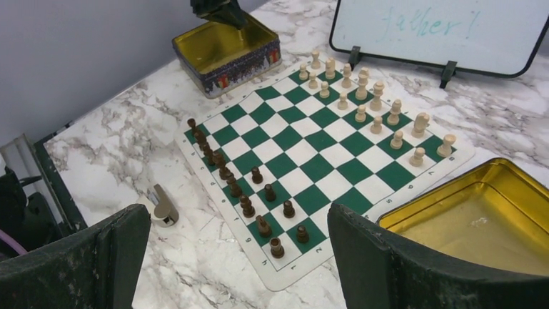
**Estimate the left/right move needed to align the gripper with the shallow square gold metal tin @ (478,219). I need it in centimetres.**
My estimate is 27.4 cm right.

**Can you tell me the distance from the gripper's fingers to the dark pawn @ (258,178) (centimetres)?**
It's 29.9 cm.

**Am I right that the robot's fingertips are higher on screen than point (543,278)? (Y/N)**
Y.

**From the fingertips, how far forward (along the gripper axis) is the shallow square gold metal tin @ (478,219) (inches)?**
The shallow square gold metal tin @ (478,219) is 4.1 in ahead.

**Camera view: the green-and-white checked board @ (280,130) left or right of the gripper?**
Right for the green-and-white checked board @ (280,130).

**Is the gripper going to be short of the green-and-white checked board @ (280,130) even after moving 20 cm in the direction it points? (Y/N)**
Y

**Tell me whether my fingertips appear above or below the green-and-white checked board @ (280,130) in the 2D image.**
The fingertips appear below the green-and-white checked board @ (280,130) in the 2D image.

